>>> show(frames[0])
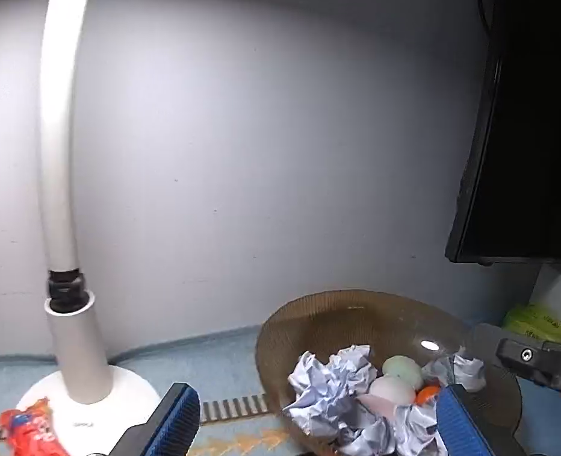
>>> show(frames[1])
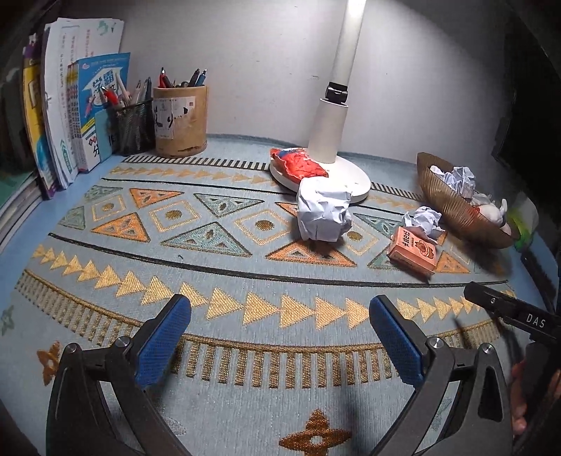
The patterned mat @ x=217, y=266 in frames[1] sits 17.4 cm from the camera.
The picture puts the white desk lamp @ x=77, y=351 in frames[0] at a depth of 27.1 cm.
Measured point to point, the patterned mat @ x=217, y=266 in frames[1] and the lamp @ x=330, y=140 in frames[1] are 25.3 cm apart.
